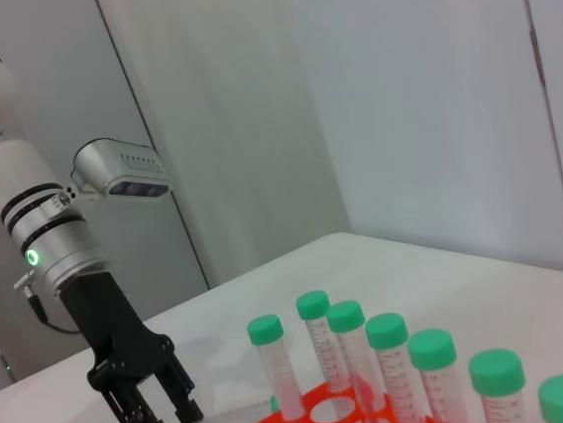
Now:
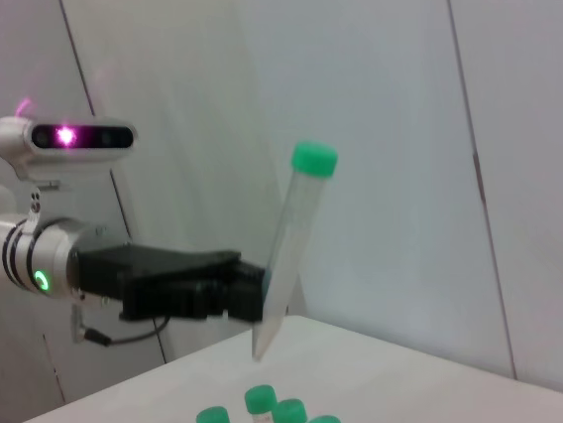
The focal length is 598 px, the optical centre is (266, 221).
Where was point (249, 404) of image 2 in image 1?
[301, 311]
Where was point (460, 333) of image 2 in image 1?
[519, 232]
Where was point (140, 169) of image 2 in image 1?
[169, 100]
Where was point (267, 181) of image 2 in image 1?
[300, 97]
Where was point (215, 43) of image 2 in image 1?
out of view
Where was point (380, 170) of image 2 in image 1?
[423, 64]
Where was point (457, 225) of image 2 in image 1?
[513, 115]
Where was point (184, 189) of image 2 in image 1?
[216, 116]
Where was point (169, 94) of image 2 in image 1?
[191, 16]
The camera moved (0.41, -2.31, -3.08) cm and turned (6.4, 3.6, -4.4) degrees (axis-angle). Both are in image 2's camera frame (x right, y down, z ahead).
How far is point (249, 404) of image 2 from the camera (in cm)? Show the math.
In image 1: (301, 311)
Lens distortion: small
Corrected for the turn = (301, 311) rotated by (-6.4, -3.6, 4.4) degrees = (254, 382)
Parallax in y = 382 - 404 = -22 px
Pixels from centre = 382 - 221 = 161 px
Depth = (focal length * move down - pixels from centre * move ahead) / parallax = (598 * (-2.31) - 161 * (-3.08)) / (-22) = (-1381.38 - (-495.88)) / (-22) = -885.5 / (-22) = 40.2 cm
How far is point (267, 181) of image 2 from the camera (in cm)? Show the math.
In image 1: (300, 97)
Lens distortion: small
Corrected for the turn = (300, 97) rotated by (-6.4, -3.6, 4.4) degrees = (269, 167)
Parallax in y = 167 - 181 = -14 px
Pixels from centre = 167 - 221 = -54 px
Depth = (focal length * move down - pixels from centre * move ahead) / parallax = (598 * (-2.31) - (-54) * (-3.08)) / (-14) = (-1381.38 - 166.32) / (-14) = -1547.7 / (-14) = 110.5 cm
